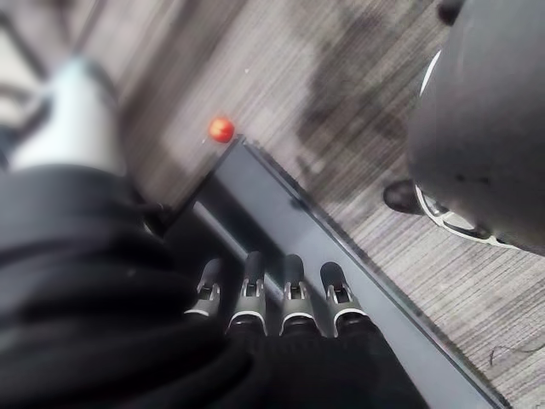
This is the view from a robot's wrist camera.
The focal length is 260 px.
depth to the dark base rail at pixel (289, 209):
49 cm.
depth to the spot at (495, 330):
50 cm.
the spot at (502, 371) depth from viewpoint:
50 cm.
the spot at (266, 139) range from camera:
65 cm.
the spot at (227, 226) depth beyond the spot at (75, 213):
47 cm.
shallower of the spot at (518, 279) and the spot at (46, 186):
The spot at (46, 186).
